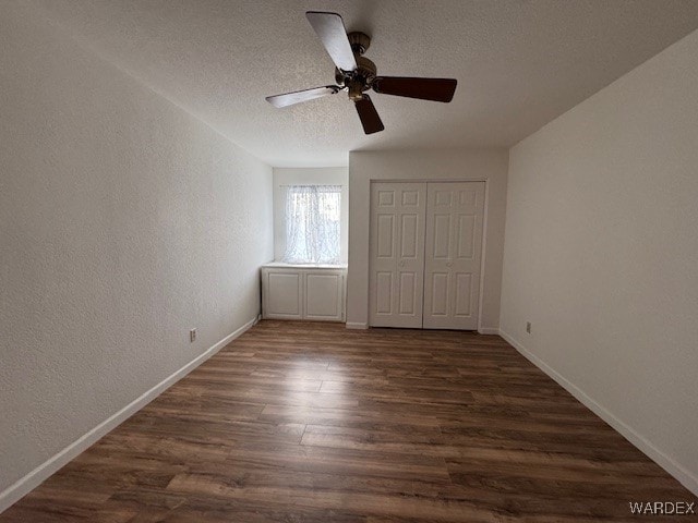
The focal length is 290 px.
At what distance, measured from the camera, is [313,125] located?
2859 millimetres

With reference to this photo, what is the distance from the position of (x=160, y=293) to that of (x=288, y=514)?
183 centimetres

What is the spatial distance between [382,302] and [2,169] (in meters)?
3.52

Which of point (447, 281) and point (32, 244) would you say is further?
point (447, 281)

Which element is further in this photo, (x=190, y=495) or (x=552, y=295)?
(x=552, y=295)

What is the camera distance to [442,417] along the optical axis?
2.02 metres

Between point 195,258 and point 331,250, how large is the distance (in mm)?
2197

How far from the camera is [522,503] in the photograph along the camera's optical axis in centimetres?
138

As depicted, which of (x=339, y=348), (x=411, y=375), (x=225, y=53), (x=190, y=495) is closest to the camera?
(x=190, y=495)

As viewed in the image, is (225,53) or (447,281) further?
(447,281)

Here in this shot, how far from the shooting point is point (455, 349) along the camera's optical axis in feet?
10.8

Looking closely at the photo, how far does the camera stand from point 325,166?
459 centimetres

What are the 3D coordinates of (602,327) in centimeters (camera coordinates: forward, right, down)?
(207, 180, 47)

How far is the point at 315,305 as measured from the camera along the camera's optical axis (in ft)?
14.0

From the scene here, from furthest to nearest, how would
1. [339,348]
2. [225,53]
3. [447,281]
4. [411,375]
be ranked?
[447,281], [339,348], [411,375], [225,53]

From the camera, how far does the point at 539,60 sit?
1.76 metres

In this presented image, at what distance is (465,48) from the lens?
65.8 inches

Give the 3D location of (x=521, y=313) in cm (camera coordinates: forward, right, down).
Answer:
(322, 191, 57)

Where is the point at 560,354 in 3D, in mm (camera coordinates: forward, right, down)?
(2527, 1832, 810)

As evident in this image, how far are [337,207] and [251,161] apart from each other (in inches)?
56.2

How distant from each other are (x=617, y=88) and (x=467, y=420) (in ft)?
8.09

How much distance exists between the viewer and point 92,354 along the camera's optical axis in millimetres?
1745

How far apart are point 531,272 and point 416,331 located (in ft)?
5.15
